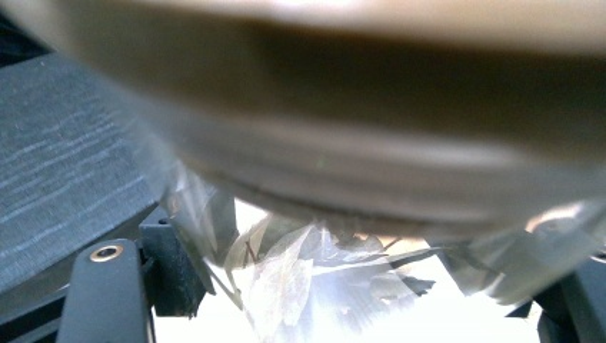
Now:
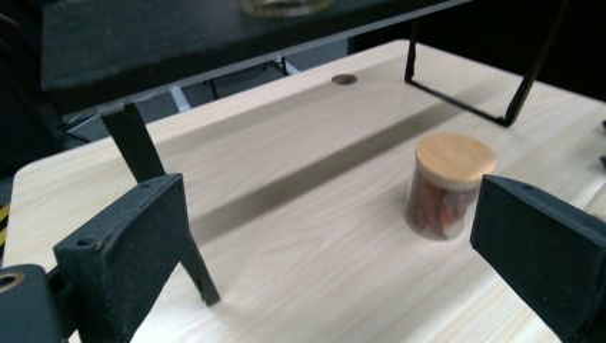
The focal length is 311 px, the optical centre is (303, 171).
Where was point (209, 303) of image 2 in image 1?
out of view
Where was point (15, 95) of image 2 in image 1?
out of view
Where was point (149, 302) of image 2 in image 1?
on the gripper
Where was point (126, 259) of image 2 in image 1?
on the gripper
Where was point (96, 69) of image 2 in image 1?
moved
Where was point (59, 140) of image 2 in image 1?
out of view
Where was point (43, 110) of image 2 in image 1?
out of view
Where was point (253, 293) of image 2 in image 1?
out of view
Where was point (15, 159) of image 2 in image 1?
out of view
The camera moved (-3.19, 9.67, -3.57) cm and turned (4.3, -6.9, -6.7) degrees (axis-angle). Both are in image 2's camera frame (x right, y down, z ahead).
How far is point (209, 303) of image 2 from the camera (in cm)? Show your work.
Match in image 1: out of view, so can't triangulate
Depth: about 27.5 cm
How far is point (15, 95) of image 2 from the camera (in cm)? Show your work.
Match in image 1: out of view, so can't triangulate
Depth: about 127.0 cm
